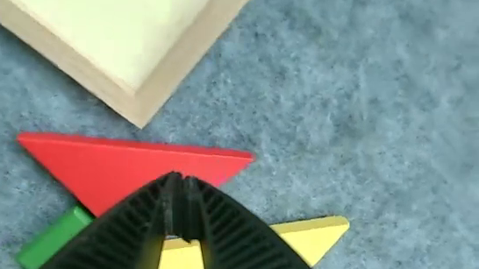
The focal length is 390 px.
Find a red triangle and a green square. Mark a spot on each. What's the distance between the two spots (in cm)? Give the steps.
Red triangle: at (120, 163), depth ≈ 16.1 cm
Green square: at (50, 244), depth ≈ 17.0 cm
Offset in the image plane ≈ 4.8 cm
Depth offset = 17.0 − 16.1 = 0.9 cm
Straight-line distance = √(offset in the image plane² + depth offset²) = √(4.8² + 0.9²) = 4.9 cm
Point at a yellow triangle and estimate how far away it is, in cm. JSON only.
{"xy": [308, 239], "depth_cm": 17.5}
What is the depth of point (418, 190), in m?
0.182
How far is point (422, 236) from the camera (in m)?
0.188
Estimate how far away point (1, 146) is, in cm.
16.5
